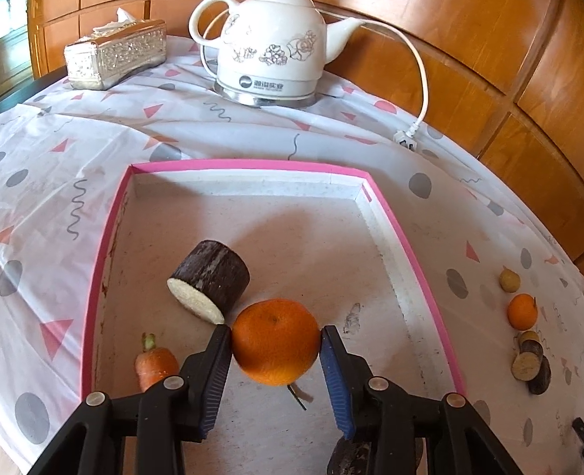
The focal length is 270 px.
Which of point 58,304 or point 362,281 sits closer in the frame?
point 58,304

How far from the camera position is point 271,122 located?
0.879 ft

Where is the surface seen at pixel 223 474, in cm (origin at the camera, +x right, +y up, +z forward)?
(-3.0, -10.9, 8.5)

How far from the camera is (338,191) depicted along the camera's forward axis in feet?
0.714

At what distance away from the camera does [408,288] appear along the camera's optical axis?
165 millimetres

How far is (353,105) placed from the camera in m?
0.392

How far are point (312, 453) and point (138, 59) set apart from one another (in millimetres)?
557

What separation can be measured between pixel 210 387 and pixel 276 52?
33.2 cm

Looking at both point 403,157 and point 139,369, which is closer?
point 139,369

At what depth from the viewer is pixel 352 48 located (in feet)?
1.163

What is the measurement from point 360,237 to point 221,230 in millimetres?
103

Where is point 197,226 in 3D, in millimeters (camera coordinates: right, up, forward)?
(-63, 8, 172)

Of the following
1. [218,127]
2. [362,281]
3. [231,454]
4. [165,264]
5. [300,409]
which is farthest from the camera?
[218,127]

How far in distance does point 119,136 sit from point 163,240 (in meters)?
0.149

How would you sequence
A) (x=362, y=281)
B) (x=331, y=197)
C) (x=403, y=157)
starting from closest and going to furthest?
(x=362, y=281), (x=331, y=197), (x=403, y=157)

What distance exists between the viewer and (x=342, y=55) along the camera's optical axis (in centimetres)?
37.0

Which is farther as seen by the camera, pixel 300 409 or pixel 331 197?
pixel 331 197

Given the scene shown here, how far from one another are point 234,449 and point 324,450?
0.046 meters

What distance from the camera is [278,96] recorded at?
316mm

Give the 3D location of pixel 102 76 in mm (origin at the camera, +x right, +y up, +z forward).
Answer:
(-293, 269, 289)

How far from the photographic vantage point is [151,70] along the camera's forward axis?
1.185ft

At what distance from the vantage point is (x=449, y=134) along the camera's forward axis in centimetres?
38.0

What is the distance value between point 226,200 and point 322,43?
0.844 feet
